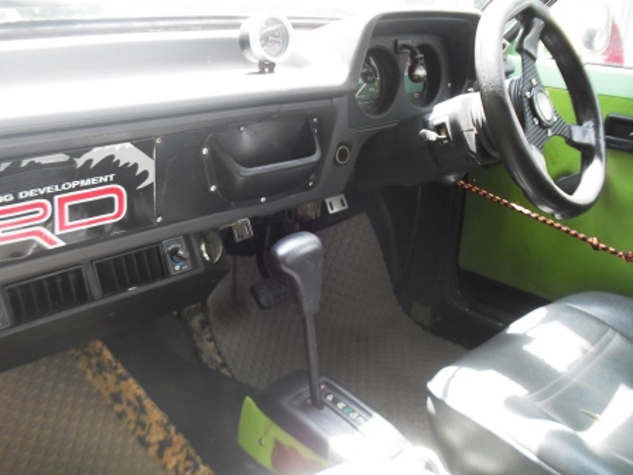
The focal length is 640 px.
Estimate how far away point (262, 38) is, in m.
0.910
